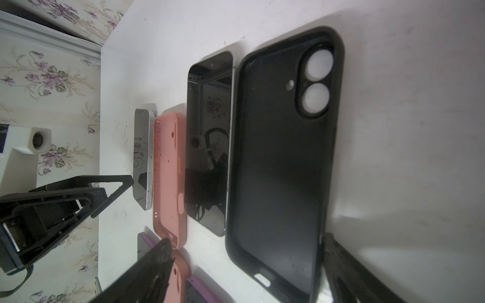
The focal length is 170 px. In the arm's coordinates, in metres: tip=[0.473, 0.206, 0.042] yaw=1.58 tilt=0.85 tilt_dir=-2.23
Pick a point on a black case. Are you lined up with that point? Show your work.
Black case: pixel (280, 169)
Spot straight below the gripper: (271, 229)
Error right in the image ≈ 0.007 m
Error up in the image ≈ 0.038 m
Image right, in the arm's axes = (cos(yaw), sin(yaw)) = (cos(1.58), sin(1.58)) = (-0.009, 1.000)
Image up, in the arm's axes = (-sin(yaw), cos(yaw)) = (-1.000, -0.009)
Move = error right · image right + error up · image up = 0.007 · (-0.009, 1.000) + 0.038 · (-1.000, -0.009) = (-0.038, 0.007) m
Goal = tip + move = (0.473, 0.206) + (-0.038, 0.007) = (0.435, 0.213) m
Length of the move = √((-0.038)² + 0.007²) = 0.039 m
Lined up (within 0.02 m)? 0.039 ≥ 0.02, so no
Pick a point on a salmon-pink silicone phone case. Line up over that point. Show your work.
Salmon-pink silicone phone case: pixel (180, 272)
Spot straight below the gripper: (271, 229)
Error right in the image ≈ -0.117 m
Error up in the image ≈ -0.075 m
Image right, in the arm's axes = (cos(yaw), sin(yaw)) = (cos(1.58), sin(1.58)) = (-0.009, 1.000)
Image up, in the arm's axes = (-sin(yaw), cos(yaw)) = (-1.000, -0.009)
Move = error right · image right + error up · image up = -0.117 · (-0.009, 1.000) + (-0.075) · (-1.000, -0.009) = (0.076, -0.116) m
Goal = tip + move = (0.473, 0.206) + (0.076, -0.116) = (0.549, 0.090) m
Length of the move = √(0.076² + (-0.116)²) = 0.139 m
Lined up already (within 0.02 m)? 0.139 ≥ 0.02, so no
